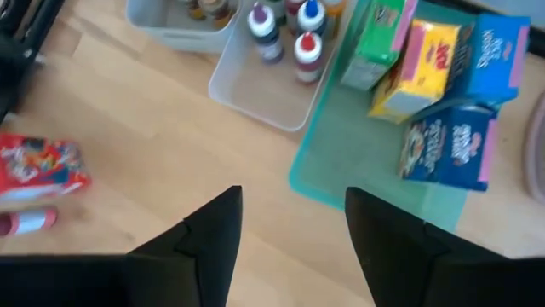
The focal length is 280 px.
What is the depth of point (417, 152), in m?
0.30
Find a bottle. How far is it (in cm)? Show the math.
Position in the image: (261, 24)
Endpoints: (253, 36), (278, 29)
Size in pixels = sqrt((278 - 253)^2 + (36 - 29)^2) = 26 px
Real size: about 2.9 cm
Depth = focal length * real size / size in pixels = 280 * 2.9 / 26 = 31.2 cm
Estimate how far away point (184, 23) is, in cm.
41.5
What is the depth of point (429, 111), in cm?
29.4
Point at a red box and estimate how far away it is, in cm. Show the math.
Position in the image: (43, 167)
Endpoints: (45, 138), (45, 195)
Size in pixels = 195 - 138 = 57 px
Real size: about 7.8 cm
Depth = focal length * real size / size in pixels = 280 * 7.8 / 57 = 38.3 cm
